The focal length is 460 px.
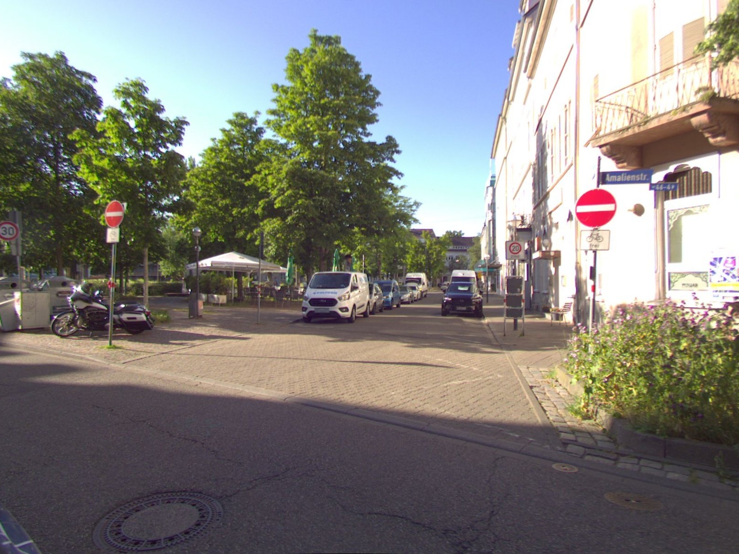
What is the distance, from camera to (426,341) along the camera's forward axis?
1125 centimetres

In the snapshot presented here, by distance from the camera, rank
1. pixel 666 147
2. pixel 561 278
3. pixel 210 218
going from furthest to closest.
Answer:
pixel 210 218 → pixel 561 278 → pixel 666 147

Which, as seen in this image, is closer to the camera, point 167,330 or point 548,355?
point 548,355

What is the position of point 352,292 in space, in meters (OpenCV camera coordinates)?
(-0.64, 0.59, 17.24)

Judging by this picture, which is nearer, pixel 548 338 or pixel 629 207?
pixel 629 207

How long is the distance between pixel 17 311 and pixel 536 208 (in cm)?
2375

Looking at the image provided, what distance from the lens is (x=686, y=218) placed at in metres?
10.8

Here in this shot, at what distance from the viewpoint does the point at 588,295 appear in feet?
48.0

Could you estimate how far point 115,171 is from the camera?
13631 mm

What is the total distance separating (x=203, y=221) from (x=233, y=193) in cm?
416

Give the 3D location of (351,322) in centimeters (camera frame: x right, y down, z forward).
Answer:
(-65, 158, 1631)

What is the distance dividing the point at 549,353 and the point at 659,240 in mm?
4128

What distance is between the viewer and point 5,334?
12.0 meters

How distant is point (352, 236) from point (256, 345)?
19.0 m

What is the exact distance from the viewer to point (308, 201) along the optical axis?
23100 mm

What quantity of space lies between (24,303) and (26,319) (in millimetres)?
438

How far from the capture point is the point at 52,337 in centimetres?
1127

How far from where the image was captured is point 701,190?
399 inches

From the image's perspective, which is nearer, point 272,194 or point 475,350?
point 475,350

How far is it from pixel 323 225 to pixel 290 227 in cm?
171

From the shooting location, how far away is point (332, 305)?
1657 cm

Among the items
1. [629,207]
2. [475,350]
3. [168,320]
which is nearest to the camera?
[629,207]

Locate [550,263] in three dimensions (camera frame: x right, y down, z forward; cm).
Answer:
(824, -61, 2136)
